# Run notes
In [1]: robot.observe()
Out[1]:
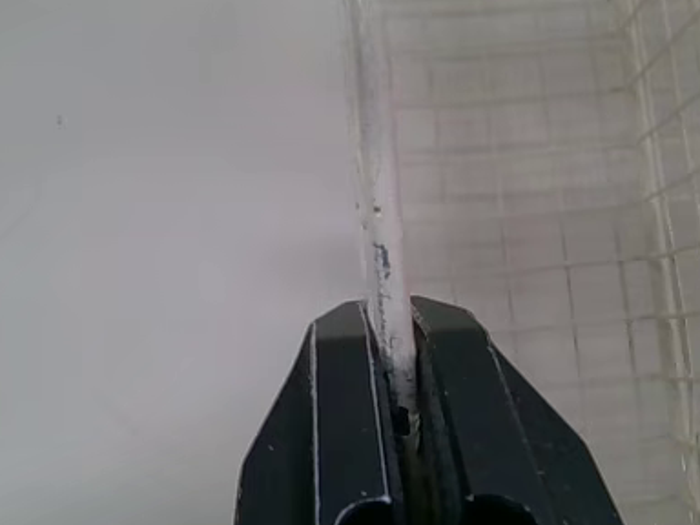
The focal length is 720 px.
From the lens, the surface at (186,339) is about 0.181 m away.
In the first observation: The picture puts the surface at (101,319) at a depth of 0.182 m.
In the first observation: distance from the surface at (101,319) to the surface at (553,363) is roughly 0.116 m
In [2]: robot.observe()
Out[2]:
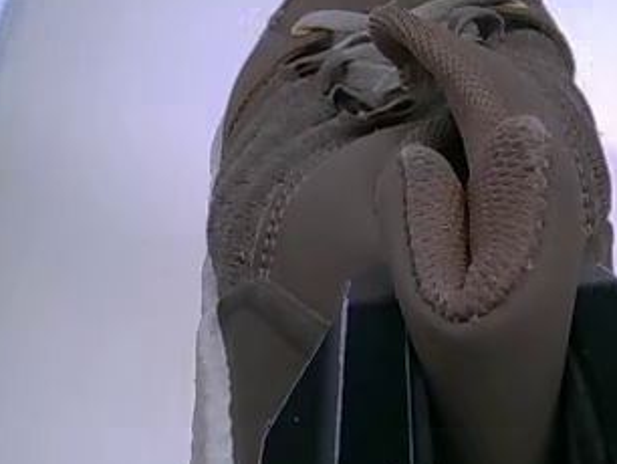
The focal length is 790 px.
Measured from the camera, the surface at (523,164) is 0.070 m away.
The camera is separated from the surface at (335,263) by 0.096 m.
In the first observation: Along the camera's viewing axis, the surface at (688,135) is 0.189 m out.
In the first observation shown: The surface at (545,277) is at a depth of 0.184 m.
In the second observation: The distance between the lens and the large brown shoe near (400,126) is 0.107 m.
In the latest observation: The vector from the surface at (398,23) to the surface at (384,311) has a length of 0.049 m.
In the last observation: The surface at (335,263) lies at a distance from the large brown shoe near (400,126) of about 0.023 m.
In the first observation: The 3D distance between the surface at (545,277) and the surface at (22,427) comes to 0.140 m.
